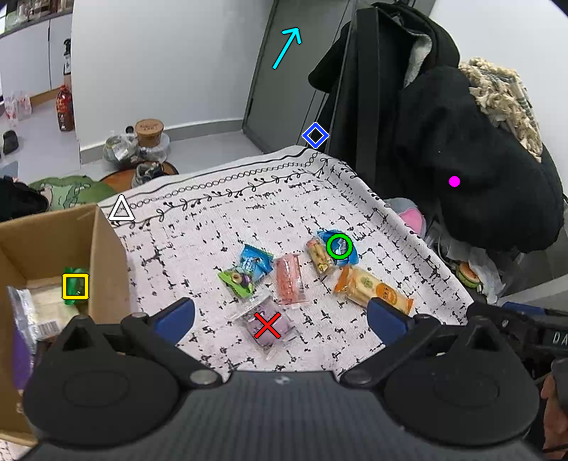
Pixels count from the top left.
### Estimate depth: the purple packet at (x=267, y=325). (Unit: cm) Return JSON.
{"estimate_cm": 24.9}

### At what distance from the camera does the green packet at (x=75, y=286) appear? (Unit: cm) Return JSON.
{"estimate_cm": 19.4}

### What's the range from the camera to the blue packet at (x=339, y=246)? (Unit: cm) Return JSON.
{"estimate_cm": 32.9}

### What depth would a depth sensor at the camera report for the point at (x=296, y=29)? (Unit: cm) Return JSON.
{"estimate_cm": 90.6}

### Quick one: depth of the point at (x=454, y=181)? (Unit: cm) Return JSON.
{"estimate_cm": 32.5}

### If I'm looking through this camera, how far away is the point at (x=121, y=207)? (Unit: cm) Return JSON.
{"estimate_cm": 31.3}

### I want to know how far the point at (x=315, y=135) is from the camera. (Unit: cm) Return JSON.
{"estimate_cm": 63.4}

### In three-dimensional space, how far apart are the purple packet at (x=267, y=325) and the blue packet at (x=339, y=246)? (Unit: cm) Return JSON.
{"estimate_cm": 13.9}

